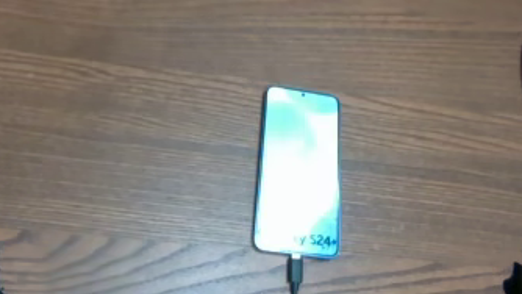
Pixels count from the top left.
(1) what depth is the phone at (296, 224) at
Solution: 0.446 meters
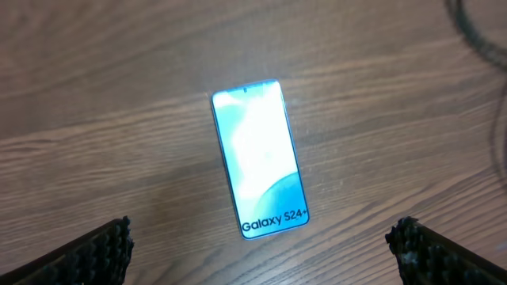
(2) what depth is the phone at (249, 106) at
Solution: 0.275 meters
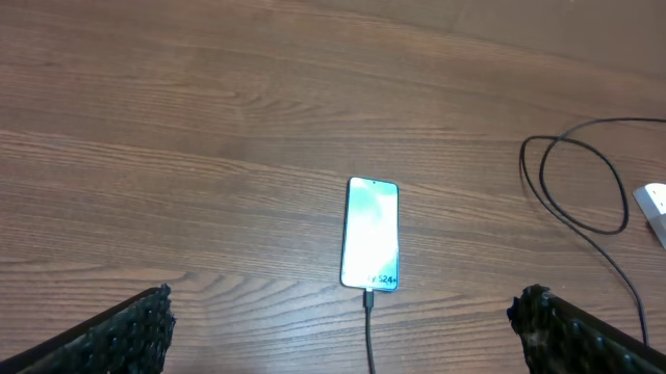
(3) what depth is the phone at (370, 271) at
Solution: 0.445 meters
